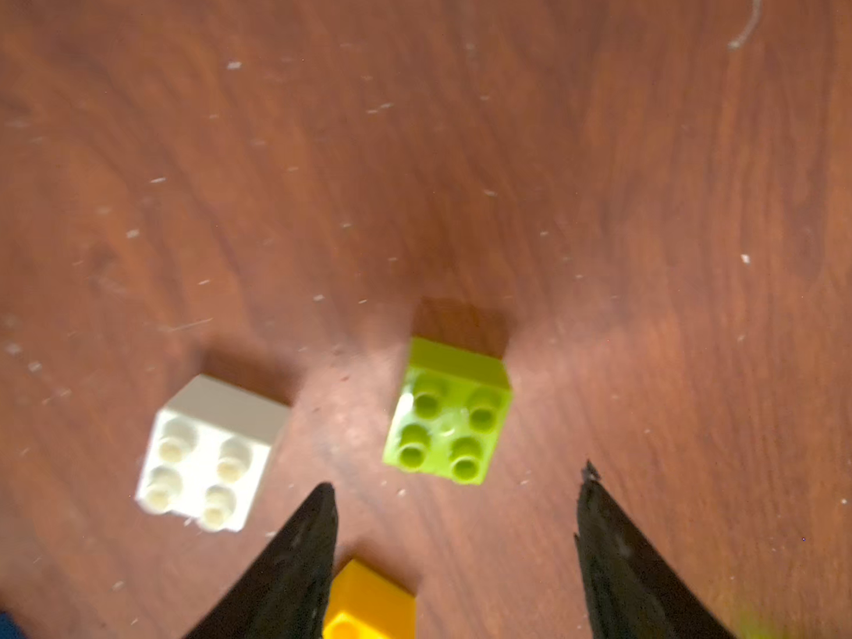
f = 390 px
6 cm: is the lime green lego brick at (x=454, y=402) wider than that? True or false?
false

